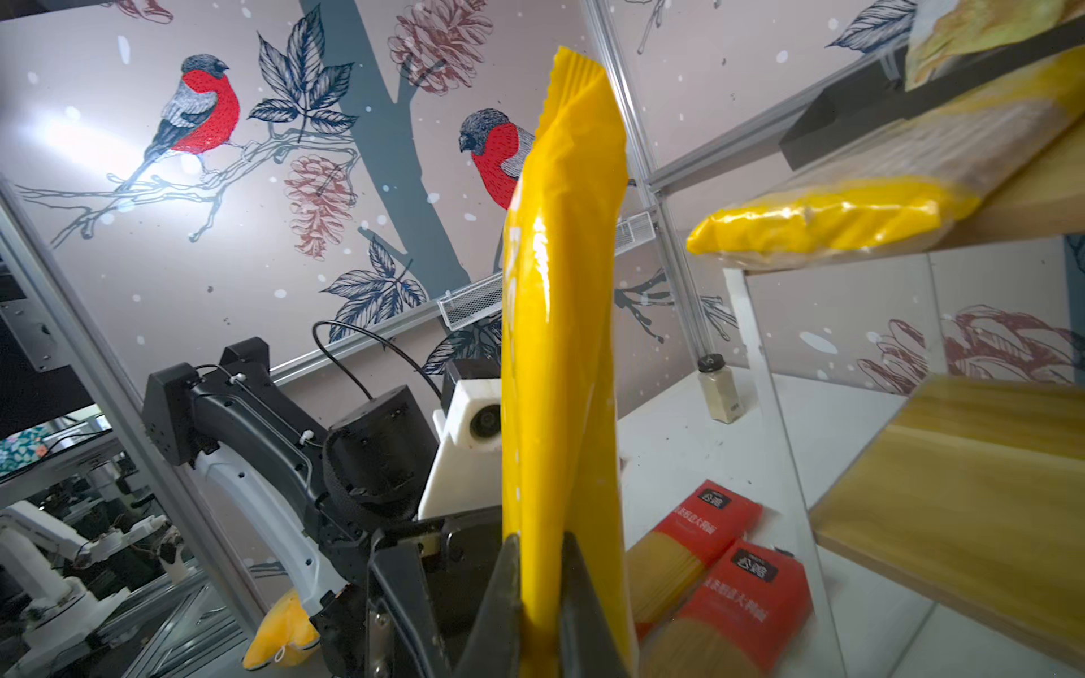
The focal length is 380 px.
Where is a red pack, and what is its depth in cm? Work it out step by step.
Position in the image: (751, 599)
Endpoints: (727, 639), (782, 552)
Apparent span = sqrt((782 - 727)^2 + (639 - 552)^2) = 103 px
Physical span: about 10.0 cm
Distance = focal length * physical span / apparent span = 380 * 10.0 / 103 = 36.9 cm
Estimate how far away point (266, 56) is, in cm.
63.5
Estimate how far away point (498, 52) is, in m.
0.76
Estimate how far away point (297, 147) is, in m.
0.66
